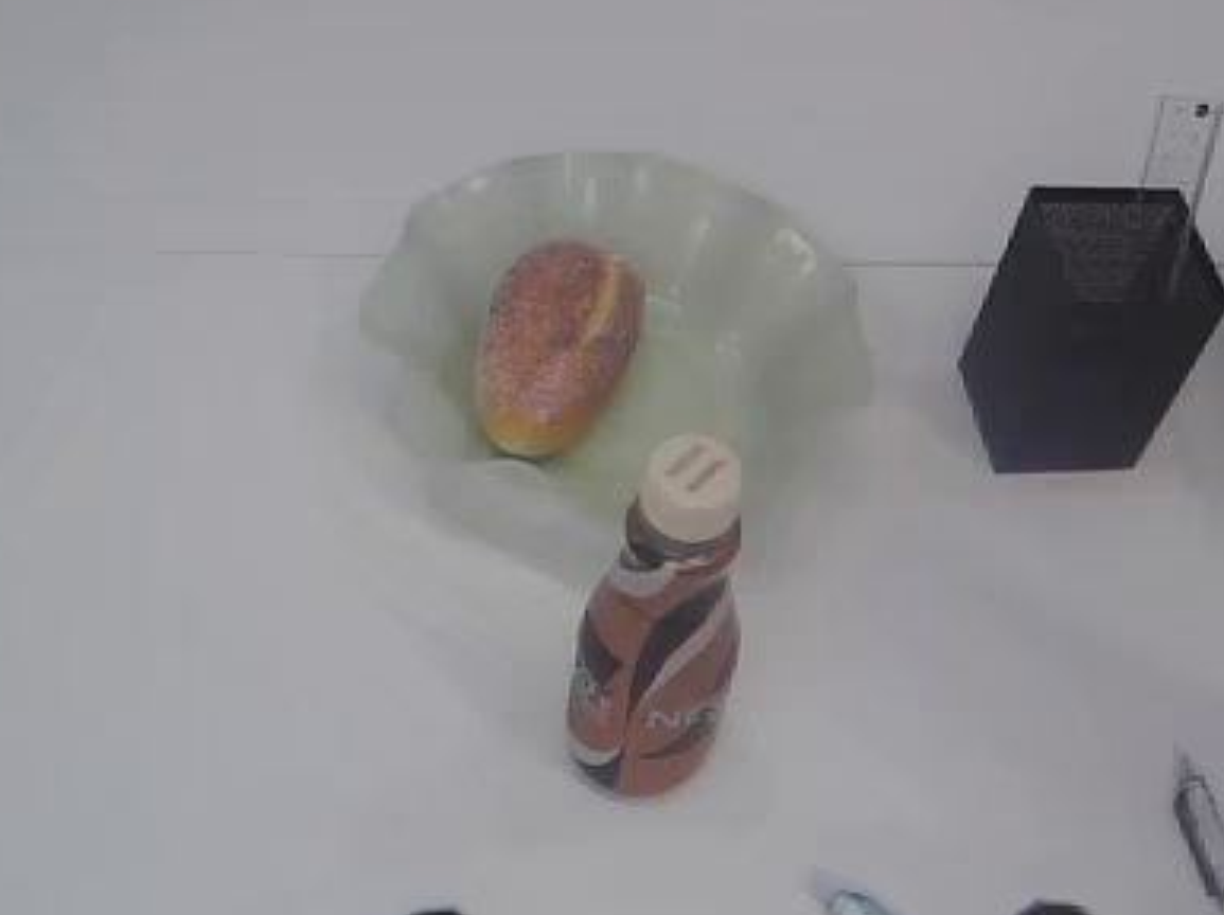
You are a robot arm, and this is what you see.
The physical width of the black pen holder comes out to nine centimetres.
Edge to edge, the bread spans six centimetres.
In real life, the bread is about ten centimetres long.
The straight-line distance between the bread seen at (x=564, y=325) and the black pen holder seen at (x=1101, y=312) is twenty-two centimetres.
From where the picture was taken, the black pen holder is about sixty-four centimetres away.
